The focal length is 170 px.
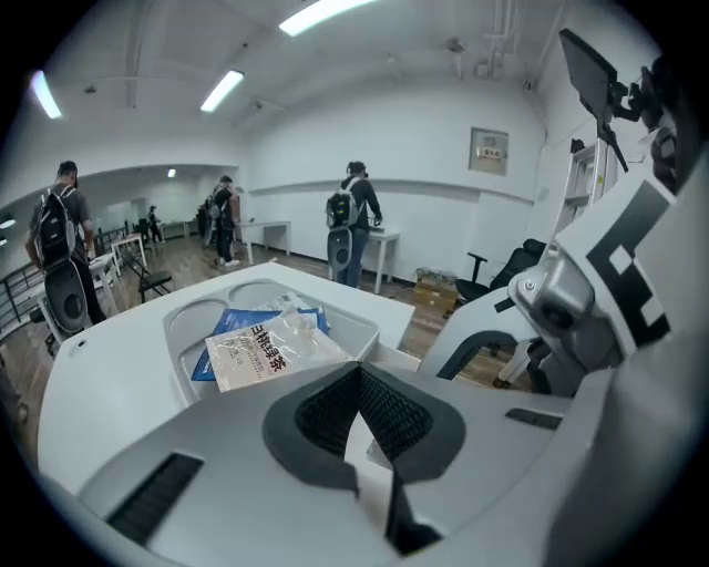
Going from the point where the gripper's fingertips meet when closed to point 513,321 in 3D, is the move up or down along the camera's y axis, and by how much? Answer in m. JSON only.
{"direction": "up", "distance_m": 0.028}

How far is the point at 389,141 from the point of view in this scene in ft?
6.37

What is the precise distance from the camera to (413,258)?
97.10 inches

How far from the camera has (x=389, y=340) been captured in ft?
1.02

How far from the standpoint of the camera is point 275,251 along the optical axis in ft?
12.52

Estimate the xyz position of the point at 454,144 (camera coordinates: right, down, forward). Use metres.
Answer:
(1.204, -1.719, 1.605)

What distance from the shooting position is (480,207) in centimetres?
176.4

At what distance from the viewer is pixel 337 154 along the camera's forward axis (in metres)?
2.34

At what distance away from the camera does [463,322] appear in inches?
4.19

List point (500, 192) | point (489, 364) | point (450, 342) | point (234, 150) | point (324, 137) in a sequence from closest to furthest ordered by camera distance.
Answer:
point (450, 342) → point (489, 364) → point (500, 192) → point (324, 137) → point (234, 150)

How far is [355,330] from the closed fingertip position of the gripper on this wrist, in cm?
9.2

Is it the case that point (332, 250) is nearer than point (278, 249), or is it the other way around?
point (332, 250)

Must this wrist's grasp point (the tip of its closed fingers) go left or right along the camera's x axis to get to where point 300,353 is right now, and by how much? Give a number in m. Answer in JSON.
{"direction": "left", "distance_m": 0.057}

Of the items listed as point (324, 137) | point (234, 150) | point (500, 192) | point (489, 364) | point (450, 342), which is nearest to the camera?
point (450, 342)

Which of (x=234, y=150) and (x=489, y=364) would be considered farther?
(x=234, y=150)

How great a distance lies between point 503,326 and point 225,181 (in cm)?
387.2

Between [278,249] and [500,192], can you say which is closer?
[500,192]

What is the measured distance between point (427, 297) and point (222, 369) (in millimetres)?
2301

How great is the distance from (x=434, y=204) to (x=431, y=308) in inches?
55.69

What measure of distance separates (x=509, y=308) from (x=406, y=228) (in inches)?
97.89

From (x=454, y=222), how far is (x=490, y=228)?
477 mm

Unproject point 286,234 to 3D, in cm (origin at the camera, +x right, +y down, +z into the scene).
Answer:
(-167.4, -103.7, 356.5)

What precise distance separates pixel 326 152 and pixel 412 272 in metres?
2.49

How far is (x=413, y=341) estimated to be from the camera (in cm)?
147.0

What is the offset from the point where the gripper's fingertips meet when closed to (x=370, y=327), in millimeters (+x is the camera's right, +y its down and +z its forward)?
(6, 7, 96)

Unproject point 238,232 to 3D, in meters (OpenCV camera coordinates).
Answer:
(-3.768, -1.484, 4.442)

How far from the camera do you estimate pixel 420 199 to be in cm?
213.6
